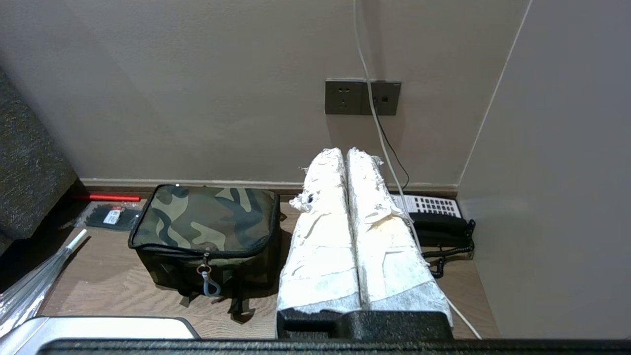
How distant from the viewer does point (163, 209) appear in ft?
2.531

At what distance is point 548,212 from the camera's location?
1.871ft

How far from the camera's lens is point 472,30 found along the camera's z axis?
2.185 feet

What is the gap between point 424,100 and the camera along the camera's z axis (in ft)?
2.562

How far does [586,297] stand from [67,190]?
4.111 feet

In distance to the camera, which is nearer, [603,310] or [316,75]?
[603,310]

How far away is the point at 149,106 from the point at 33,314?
571mm

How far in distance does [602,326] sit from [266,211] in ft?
2.078

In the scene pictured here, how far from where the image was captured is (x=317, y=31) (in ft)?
2.217

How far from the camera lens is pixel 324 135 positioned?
2.825 feet

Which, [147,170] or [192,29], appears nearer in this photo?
[192,29]

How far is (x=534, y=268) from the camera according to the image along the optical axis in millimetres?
612

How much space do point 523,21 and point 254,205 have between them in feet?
2.331

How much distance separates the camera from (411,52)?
2.295ft

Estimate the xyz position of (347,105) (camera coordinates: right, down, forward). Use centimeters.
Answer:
(7.8, -18.5, 78.8)

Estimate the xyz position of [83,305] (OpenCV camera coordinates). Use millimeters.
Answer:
(-581, 313, 785)

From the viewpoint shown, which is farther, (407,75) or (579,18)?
(407,75)

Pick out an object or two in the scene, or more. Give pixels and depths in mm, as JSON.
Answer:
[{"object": "wooden table", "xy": [118, 276], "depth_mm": 845}]
